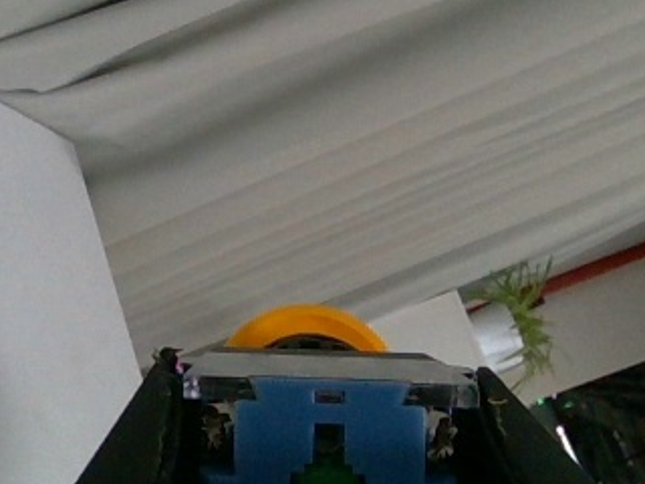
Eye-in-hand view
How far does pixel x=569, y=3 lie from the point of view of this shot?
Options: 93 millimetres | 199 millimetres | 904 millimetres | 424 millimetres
904 millimetres
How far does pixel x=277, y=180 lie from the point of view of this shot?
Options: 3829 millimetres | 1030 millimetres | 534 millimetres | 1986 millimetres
1030 millimetres
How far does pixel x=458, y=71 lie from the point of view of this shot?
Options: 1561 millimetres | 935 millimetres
935 millimetres
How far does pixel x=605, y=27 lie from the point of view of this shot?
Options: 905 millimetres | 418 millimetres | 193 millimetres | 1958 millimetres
905 millimetres
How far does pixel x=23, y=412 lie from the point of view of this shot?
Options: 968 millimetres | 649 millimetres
649 millimetres
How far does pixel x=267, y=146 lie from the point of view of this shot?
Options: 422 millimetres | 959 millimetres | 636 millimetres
959 millimetres
